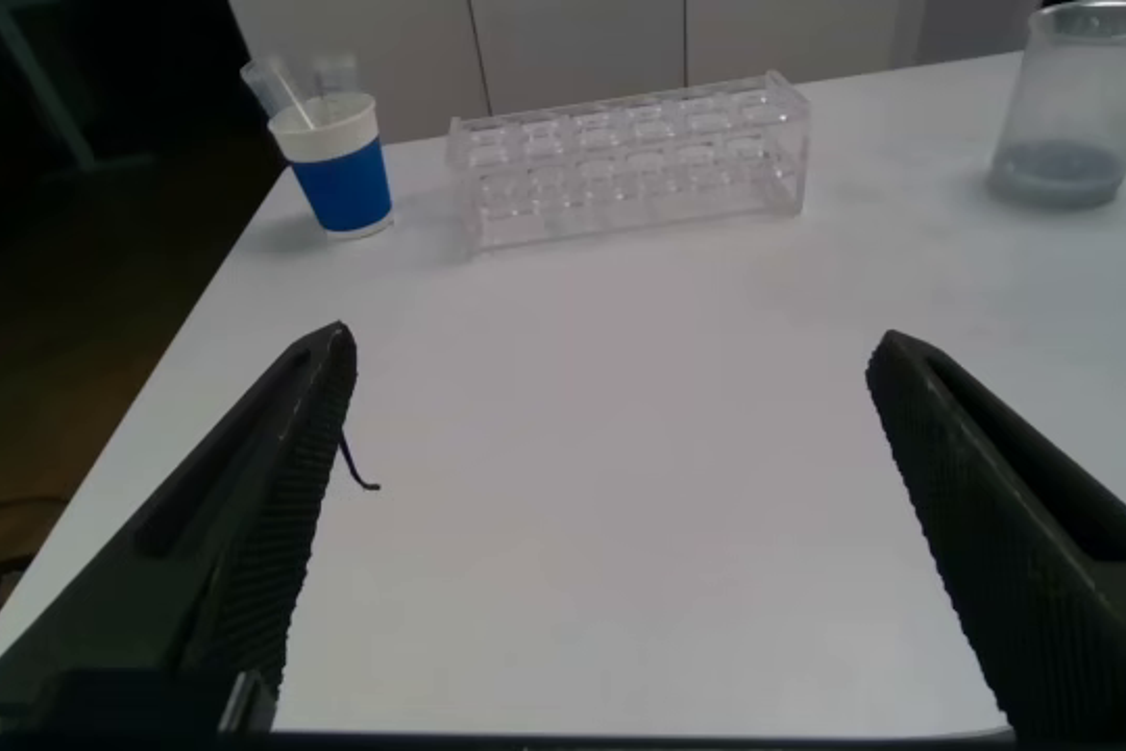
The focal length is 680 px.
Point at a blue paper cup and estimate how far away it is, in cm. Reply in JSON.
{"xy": [332, 149], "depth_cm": 47.6}
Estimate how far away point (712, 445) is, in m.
0.322
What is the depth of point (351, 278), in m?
0.481
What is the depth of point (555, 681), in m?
0.248
